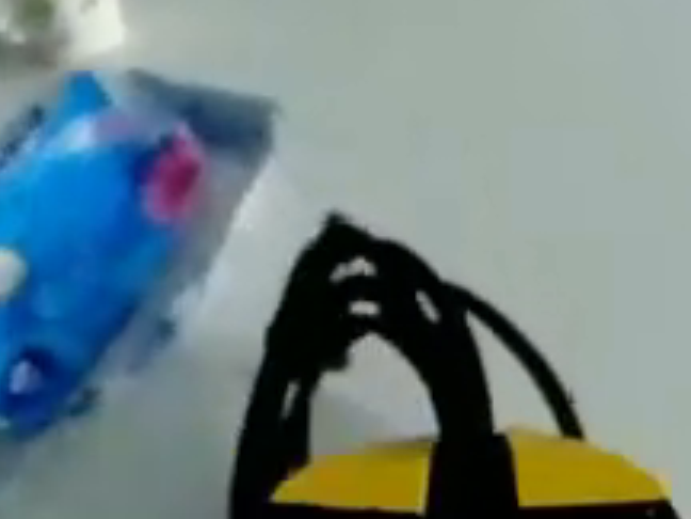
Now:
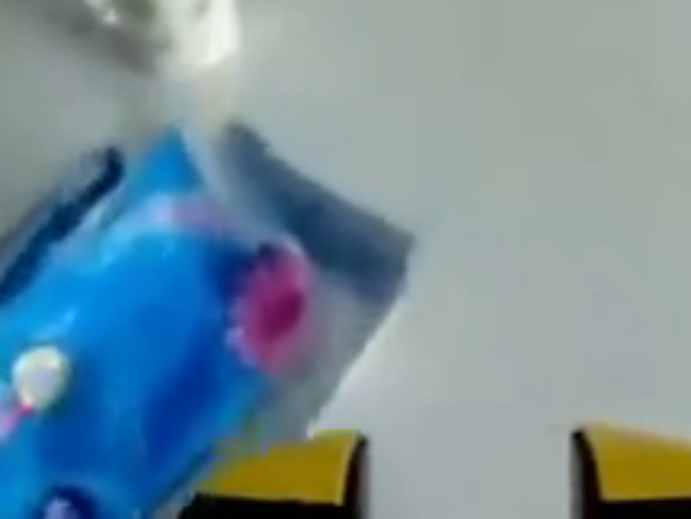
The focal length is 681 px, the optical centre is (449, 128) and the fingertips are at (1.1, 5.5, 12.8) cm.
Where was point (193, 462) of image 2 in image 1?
[126, 308]
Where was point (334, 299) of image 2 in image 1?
[222, 166]
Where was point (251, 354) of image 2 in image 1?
[162, 215]
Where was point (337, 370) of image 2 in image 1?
[229, 211]
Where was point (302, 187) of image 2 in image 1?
[187, 92]
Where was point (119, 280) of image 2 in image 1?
[54, 186]
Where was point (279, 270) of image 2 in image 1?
[177, 151]
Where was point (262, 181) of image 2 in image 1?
[157, 95]
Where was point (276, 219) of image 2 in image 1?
[170, 116]
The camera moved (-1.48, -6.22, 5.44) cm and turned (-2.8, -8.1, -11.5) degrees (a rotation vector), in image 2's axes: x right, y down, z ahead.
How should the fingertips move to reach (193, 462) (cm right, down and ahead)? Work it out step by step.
In image 1: (126, 308)
Lens distortion: too large to triangulate
Depth ≈ 16.1 cm
Right of the camera ≈ -7.0 cm
Down from the camera ≈ 9.2 cm
Offset = (right, down, depth) - fingertips = (-7.0, 9.2, 16.1) - (1.1, 5.5, 12.8) = (-8.1, 3.7, 3.3) cm
Between the fingers? no
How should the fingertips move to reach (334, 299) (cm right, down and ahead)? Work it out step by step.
In image 1: (222, 166)
Lens distortion: small
Without the rotation = (222, 166) rotated by (2.8, 8.1, 11.5) degrees = (325, 97)
Disparity in y = 97 - 299 = -202 px
Pixels from centre = 97 - 128 = -31 px
Depth = (focal length · move down - pixels from centre · move ahead) / disparity = (681 · (-6.22) - (-31) · 5.44) / (-202) = (-4235.82 - (-168.64)) / (-202) = -4067.18 / (-202) = 20.1 cm
Right of the camera ≈ -3.5 cm
Down from the camera ≈ 5.2 cm
Offset = (right, down, depth) - fingertips = (-3.5, 5.2, 20.1) - (1.1, 5.5, 12.8) = (-4.6, -0.3, 7.3) cm
Between the fingers? no
